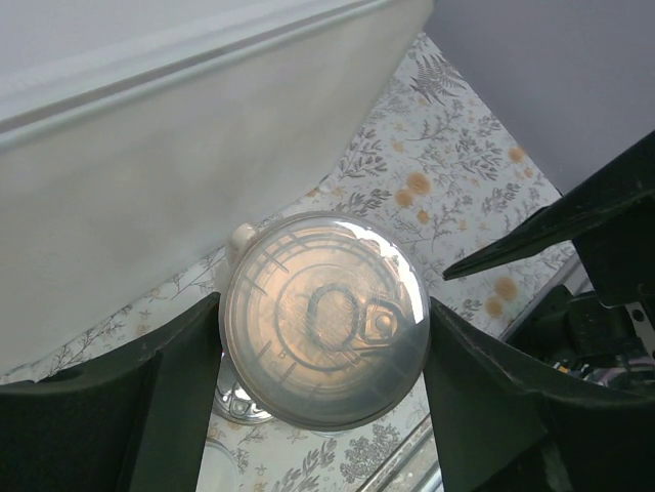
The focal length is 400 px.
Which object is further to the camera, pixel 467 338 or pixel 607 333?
pixel 607 333

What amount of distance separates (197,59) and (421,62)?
24.23 inches

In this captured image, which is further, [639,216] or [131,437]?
[639,216]

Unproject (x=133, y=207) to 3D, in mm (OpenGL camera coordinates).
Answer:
(-126, 28, -255)

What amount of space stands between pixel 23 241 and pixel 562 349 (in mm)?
565

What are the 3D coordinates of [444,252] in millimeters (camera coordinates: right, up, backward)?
(166, -2, -577)

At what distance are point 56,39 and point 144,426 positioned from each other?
16.7cm

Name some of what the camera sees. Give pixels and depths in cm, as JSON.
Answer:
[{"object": "tall pale-lidded canister", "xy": [325, 319], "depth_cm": 11.7}]

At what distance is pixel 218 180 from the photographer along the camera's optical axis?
12.12 inches

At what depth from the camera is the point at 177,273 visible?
44.4cm

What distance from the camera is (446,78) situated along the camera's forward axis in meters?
0.71

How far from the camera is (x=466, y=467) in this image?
0.10 metres

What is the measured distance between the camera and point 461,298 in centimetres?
55.8

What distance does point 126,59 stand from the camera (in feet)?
0.56

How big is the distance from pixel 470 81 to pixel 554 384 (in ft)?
2.69

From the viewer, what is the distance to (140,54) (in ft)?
0.57

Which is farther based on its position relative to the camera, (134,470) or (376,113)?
(376,113)

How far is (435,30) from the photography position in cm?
77.1
